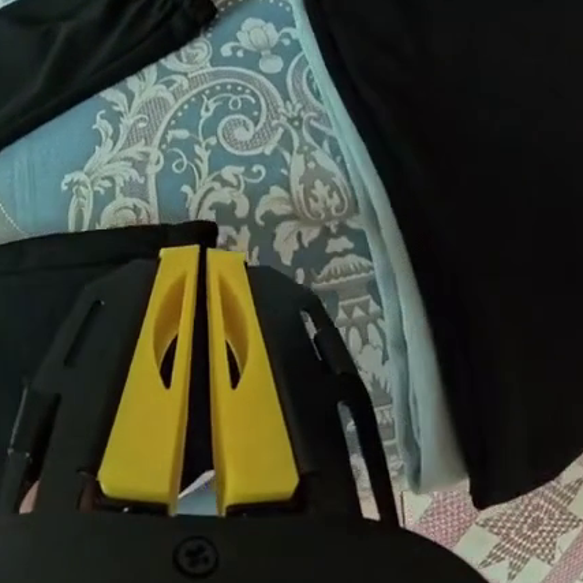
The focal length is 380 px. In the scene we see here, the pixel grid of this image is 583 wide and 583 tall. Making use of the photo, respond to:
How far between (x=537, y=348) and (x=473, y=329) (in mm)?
34

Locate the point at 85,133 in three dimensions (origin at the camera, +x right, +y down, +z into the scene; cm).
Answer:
(-14.8, -11.7, 23.6)

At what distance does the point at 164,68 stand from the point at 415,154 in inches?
7.64

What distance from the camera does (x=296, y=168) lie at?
228mm

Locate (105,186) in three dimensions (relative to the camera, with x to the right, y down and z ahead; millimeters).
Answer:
(-124, -72, 231)

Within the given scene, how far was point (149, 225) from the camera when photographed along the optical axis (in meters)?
0.224

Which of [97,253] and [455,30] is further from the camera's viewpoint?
[97,253]

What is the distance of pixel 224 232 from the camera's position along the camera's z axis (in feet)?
0.734

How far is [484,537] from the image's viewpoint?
0.664m

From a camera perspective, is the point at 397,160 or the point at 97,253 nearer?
the point at 397,160

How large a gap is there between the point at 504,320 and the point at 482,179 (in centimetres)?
6.2

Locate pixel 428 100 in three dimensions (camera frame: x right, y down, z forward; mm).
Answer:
(69, -89, 168)

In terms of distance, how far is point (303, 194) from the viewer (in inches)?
8.87

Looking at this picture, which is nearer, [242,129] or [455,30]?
[455,30]

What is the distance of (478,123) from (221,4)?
21.5cm

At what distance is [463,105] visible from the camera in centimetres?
16.7

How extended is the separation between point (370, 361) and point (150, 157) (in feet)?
0.616

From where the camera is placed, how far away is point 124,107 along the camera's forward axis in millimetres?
237

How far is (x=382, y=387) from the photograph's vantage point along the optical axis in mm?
210

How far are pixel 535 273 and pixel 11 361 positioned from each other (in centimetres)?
30.5

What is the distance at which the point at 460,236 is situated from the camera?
0.158 meters
